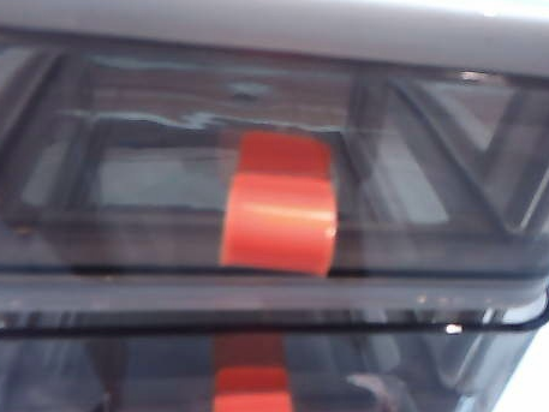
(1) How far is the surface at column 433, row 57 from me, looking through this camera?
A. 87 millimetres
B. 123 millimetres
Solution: A
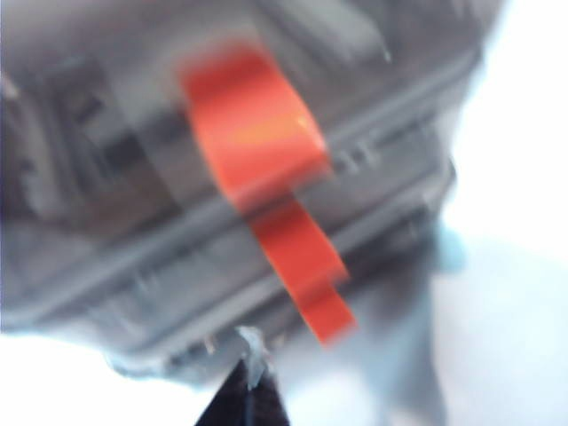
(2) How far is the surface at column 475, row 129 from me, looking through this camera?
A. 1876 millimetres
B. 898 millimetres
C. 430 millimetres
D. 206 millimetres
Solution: D
